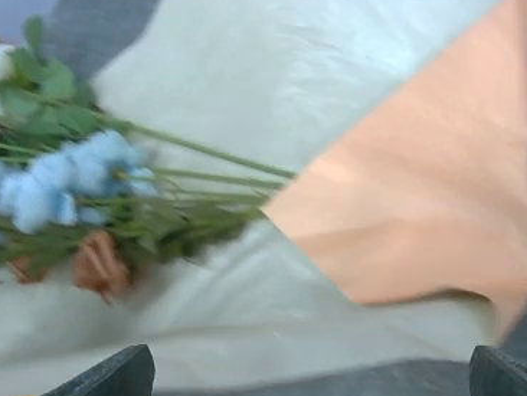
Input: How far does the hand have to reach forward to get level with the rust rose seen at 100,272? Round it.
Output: Moving straight along its axis, the tool tip reaches the level of the rust rose seen at 100,272 after 20 centimetres.
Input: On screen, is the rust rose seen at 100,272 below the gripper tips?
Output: No.
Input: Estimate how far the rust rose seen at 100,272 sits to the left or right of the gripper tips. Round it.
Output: With respect to the gripper tips, the lateral displacement of the rust rose seen at 100,272 is 16 centimetres to the left.
